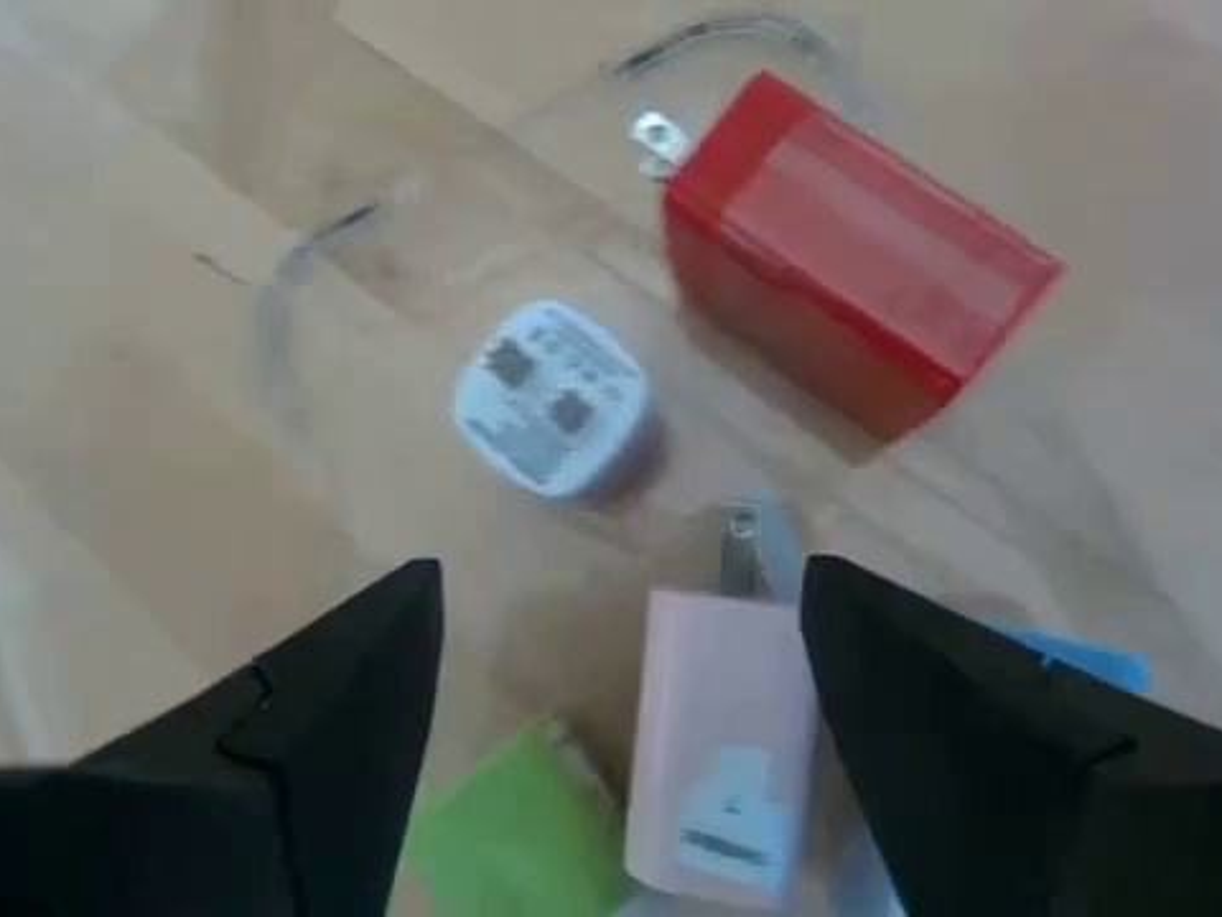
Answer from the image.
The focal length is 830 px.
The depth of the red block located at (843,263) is 12.3 cm.
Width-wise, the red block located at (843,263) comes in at 5.3 cm.
